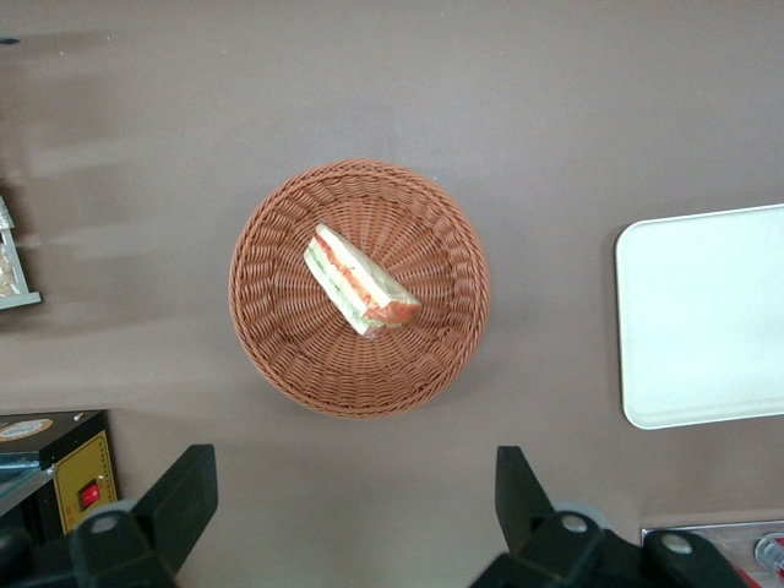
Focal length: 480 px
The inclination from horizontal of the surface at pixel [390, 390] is 55 deg.
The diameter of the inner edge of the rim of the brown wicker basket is 27.4 cm.
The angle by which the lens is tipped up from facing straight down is 8 deg.
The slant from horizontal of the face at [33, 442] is 90 deg.
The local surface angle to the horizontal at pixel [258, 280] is 58 deg.
